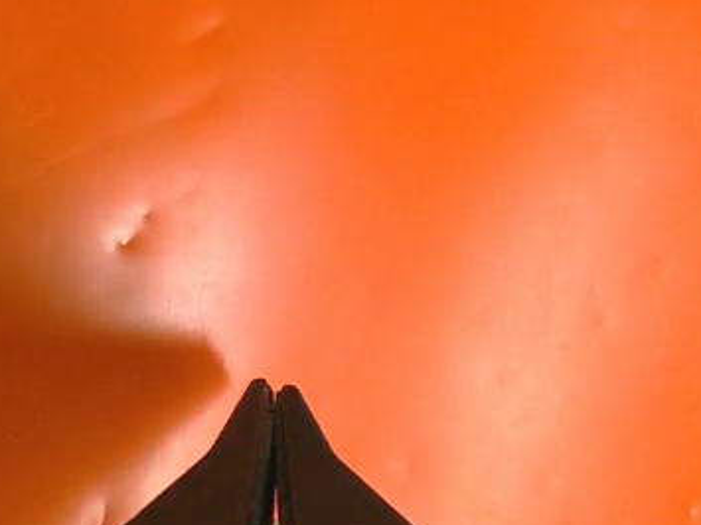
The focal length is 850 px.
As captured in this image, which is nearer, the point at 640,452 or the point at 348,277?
the point at 348,277

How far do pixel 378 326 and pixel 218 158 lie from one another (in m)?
0.05

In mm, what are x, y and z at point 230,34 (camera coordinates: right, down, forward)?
(-21, -40, 149)

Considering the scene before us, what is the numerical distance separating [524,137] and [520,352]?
0.156 feet

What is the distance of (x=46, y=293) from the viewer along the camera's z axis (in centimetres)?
14.1

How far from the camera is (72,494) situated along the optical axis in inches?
5.85

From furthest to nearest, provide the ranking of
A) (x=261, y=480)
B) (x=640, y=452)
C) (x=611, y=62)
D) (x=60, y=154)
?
1. (x=640, y=452)
2. (x=611, y=62)
3. (x=60, y=154)
4. (x=261, y=480)

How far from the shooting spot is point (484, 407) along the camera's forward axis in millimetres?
190

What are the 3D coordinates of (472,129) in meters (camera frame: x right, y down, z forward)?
(0.024, -0.027, 0.176)

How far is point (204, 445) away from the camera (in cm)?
15.9

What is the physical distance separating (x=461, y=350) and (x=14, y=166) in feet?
0.32

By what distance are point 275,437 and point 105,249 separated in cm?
4.8

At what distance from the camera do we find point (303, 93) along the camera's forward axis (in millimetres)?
157

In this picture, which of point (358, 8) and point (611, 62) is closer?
point (358, 8)

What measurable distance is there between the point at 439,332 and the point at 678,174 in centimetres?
7.3

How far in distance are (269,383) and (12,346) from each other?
0.04 m

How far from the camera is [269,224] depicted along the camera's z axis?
15.8 centimetres

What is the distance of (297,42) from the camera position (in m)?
0.15

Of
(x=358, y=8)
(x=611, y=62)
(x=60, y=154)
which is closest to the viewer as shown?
(x=60, y=154)

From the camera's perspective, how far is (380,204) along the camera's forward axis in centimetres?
16.9

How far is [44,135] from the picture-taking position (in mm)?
137

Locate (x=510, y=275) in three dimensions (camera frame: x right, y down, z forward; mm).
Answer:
(34, 3, 188)
